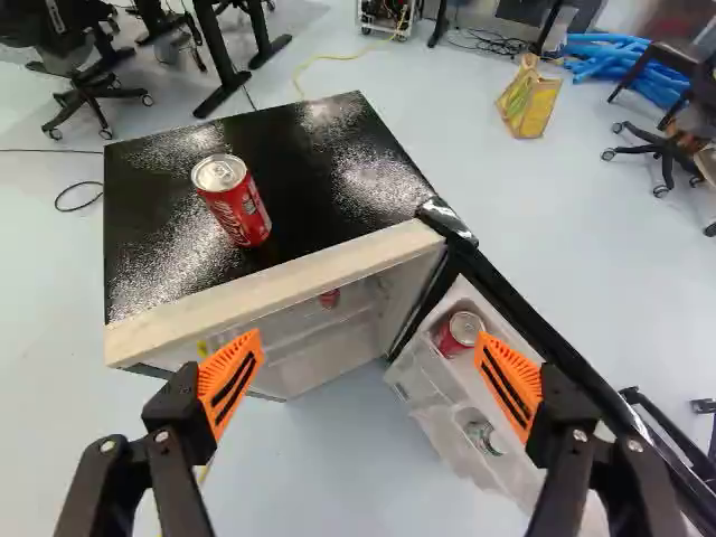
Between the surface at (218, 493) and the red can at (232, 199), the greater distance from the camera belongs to the surface at (218, 493).
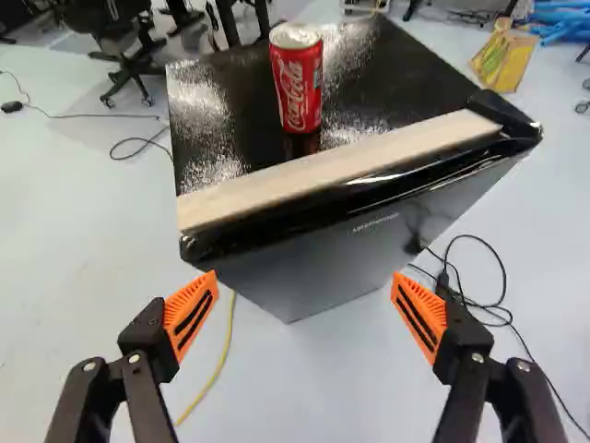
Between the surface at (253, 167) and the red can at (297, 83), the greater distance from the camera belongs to the surface at (253, 167).
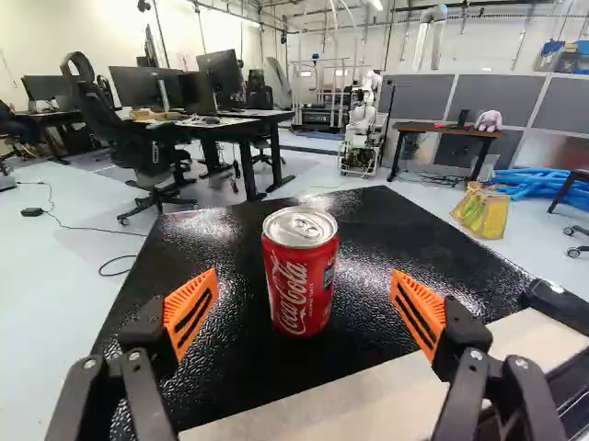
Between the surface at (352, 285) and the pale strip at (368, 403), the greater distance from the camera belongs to the surface at (352, 285).
